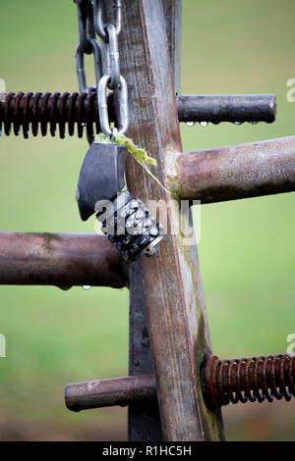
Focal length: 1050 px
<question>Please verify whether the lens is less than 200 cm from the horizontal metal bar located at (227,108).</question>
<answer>yes</answer>
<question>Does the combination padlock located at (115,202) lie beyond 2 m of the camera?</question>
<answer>no</answer>
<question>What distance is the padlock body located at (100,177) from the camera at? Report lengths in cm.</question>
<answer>around 78.1 cm</answer>
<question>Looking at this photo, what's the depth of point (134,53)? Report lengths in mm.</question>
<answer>around 826 mm</answer>
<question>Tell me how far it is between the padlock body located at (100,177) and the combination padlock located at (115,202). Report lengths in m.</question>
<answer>around 0.022 m</answer>
